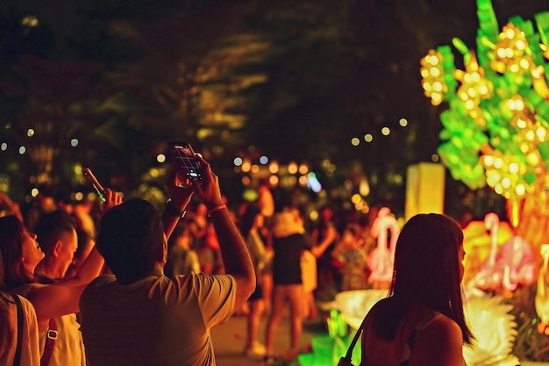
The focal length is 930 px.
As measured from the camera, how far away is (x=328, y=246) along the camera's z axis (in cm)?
1560

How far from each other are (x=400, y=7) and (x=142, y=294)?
2377 centimetres

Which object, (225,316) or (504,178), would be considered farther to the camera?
(504,178)

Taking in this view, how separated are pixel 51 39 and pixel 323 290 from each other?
2056cm

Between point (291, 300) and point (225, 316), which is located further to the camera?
point (291, 300)

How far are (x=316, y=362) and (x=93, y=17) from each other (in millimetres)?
27895

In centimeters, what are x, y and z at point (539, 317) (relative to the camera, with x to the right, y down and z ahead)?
(251, 127, 880)

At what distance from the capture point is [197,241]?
13773 millimetres

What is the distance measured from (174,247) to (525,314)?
3977mm

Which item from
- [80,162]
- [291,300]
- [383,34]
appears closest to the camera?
[291,300]

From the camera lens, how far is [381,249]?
942 centimetres

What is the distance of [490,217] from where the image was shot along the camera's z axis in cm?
1058

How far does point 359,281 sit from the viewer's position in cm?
1348

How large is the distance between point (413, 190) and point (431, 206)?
268 mm

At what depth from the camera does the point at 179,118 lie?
3134 centimetres

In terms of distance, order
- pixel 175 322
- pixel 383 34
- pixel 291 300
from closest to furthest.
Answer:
pixel 175 322
pixel 291 300
pixel 383 34

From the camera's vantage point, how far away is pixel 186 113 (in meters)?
31.4

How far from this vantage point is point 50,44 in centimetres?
3303

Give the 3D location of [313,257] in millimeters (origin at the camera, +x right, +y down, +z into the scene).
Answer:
(533, 1017, 12664)

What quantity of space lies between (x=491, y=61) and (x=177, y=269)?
437cm

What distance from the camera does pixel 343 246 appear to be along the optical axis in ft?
46.4

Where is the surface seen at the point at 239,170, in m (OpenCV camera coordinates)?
(-1.26, -0.45, 33.84)

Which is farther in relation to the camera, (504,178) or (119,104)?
(119,104)
